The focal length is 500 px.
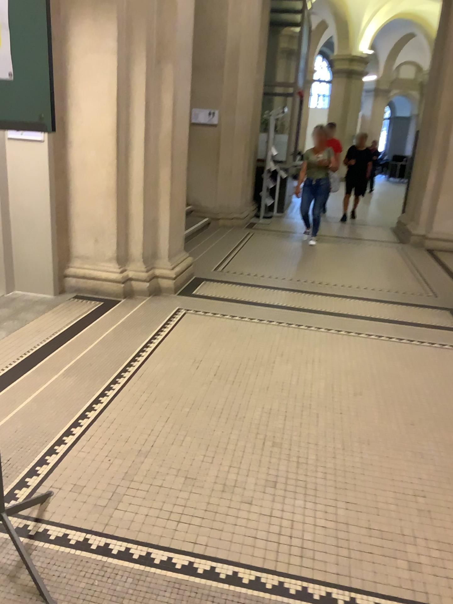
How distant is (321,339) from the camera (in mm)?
3891

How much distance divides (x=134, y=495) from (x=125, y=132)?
314 cm

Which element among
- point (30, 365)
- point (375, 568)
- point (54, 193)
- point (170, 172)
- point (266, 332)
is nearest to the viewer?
point (375, 568)

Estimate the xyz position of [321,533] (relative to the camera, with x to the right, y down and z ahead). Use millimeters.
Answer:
(370, 923, 1947)

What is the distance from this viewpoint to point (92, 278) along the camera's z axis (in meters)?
4.50

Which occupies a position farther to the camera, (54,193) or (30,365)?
(54,193)

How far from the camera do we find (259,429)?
262 centimetres

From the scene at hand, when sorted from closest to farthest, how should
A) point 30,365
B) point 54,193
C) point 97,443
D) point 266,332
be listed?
point 97,443, point 30,365, point 266,332, point 54,193

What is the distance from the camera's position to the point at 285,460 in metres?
2.38

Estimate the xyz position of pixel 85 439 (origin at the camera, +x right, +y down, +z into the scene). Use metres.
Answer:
(-0.67, 0.69, 2.40)

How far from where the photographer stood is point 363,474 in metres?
2.31

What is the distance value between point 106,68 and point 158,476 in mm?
3292

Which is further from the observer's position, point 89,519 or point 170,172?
point 170,172

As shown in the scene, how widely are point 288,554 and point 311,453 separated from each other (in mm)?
660

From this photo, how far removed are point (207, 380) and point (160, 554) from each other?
138 cm

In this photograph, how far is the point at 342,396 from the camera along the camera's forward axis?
3.04m

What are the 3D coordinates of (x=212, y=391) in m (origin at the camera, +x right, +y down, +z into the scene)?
(-0.08, 0.57, 2.97)

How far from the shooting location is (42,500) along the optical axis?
2000 millimetres

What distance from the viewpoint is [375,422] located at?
2.76 m

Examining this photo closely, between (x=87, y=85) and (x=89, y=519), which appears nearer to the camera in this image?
(x=89, y=519)

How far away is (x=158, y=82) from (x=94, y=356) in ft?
8.03

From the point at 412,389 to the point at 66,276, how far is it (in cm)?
304

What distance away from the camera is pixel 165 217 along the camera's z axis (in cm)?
462
